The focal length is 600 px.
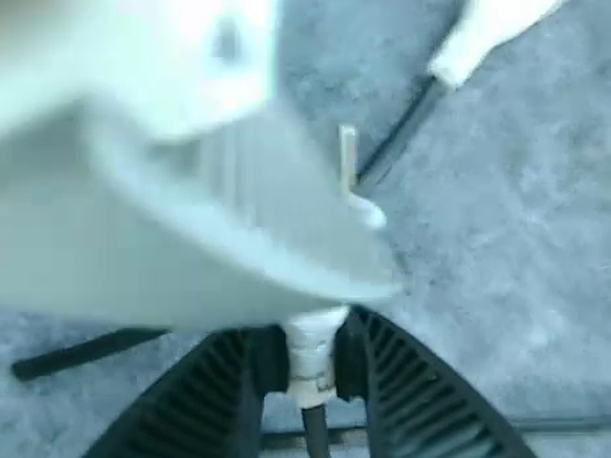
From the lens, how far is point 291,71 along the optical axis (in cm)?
16.0

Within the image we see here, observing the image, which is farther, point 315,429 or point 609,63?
point 609,63

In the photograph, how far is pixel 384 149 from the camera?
15.7 cm

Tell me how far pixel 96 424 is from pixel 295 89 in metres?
0.10

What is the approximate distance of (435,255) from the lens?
15.4 cm

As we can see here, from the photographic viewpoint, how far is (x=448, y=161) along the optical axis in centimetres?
15.7

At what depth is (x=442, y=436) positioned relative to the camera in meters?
0.09

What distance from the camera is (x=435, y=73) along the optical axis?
15.8cm

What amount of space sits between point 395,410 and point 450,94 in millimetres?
94

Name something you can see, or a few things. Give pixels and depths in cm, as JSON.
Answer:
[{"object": "white two-prong plug", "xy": [312, 375], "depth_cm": 11.8}]

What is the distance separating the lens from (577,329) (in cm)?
15.3

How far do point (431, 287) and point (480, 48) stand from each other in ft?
0.21

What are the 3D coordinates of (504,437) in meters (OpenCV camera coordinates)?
(0.029, 0.031, 0.088)

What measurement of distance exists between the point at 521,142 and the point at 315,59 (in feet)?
0.20

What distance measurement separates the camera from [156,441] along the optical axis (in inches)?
3.56

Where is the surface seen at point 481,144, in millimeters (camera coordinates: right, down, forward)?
(47, -23, 158)

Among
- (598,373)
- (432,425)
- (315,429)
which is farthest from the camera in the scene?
(598,373)

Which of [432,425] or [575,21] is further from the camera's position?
[575,21]
